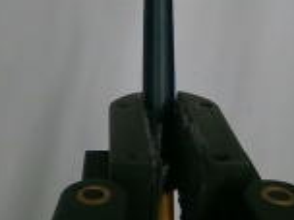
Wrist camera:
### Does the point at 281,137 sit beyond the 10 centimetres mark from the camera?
yes

